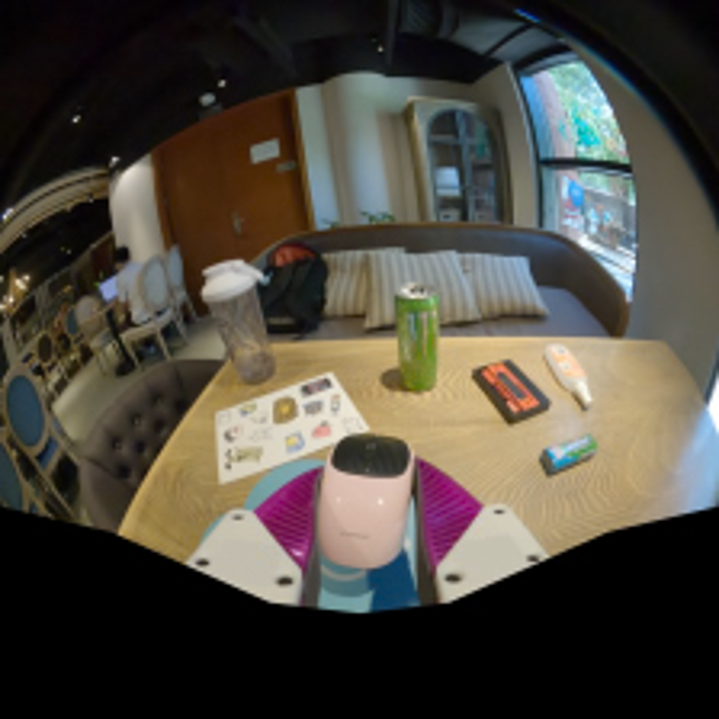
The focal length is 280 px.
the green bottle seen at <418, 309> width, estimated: 2.0 inches
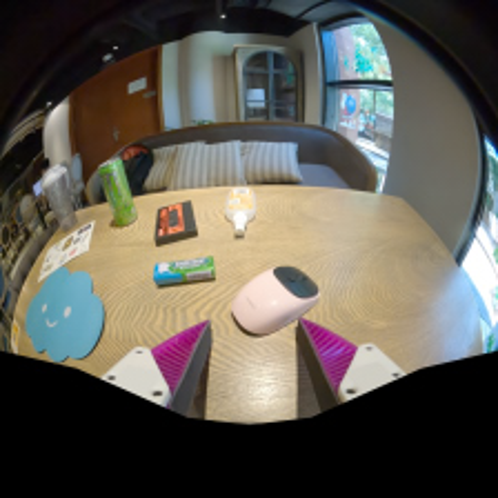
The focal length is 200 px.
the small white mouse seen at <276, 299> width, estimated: 2.4 inches
